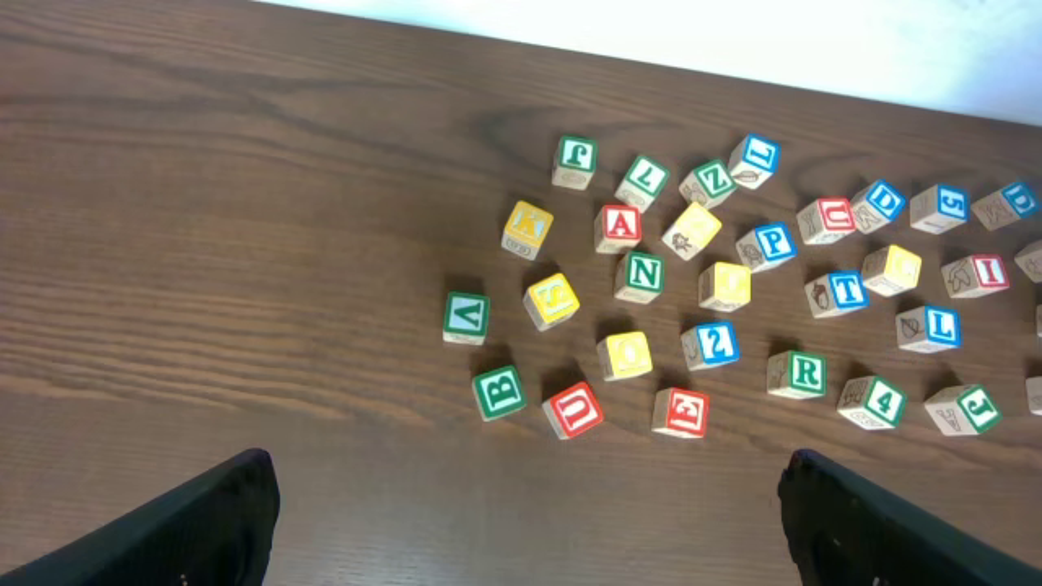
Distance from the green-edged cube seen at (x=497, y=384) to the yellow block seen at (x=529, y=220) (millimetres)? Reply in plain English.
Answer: The distance from the yellow block seen at (x=529, y=220) to the green-edged cube seen at (x=497, y=384) is 127 millimetres.
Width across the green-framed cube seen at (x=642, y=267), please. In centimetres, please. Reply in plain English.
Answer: A gripper closing on the green-framed cube seen at (x=642, y=267) needs an opening of about 3.8 centimetres.
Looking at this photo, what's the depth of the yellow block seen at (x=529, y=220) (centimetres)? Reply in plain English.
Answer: The yellow block seen at (x=529, y=220) lies at roughly 40.5 centimetres from the camera.
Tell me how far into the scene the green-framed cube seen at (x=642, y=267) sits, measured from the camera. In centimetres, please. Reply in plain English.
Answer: The green-framed cube seen at (x=642, y=267) is at a depth of 40.6 centimetres.
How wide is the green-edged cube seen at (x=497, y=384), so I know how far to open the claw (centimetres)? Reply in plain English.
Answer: The physical width of the green-edged cube seen at (x=497, y=384) comes out to 3.1 centimetres.
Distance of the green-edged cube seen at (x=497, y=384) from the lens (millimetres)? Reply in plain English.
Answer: From where the picture was taken, the green-edged cube seen at (x=497, y=384) is about 366 millimetres away.
